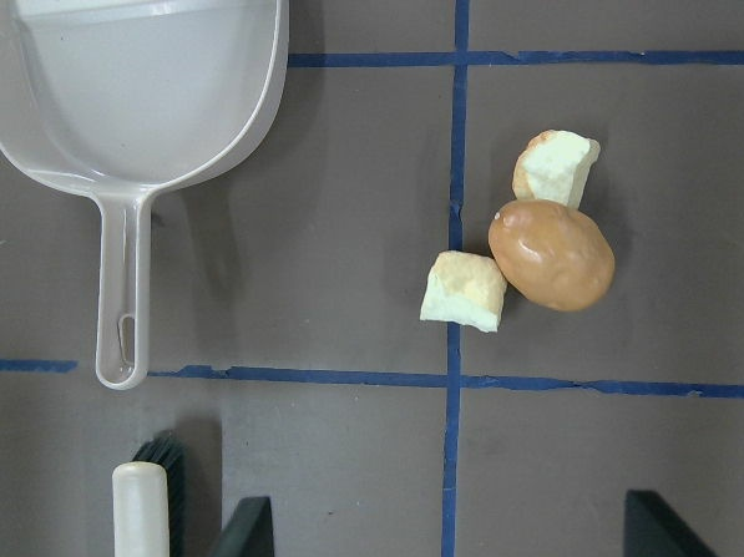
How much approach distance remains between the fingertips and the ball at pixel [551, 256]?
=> 18.7 centimeters
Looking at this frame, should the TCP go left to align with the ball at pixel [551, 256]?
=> No
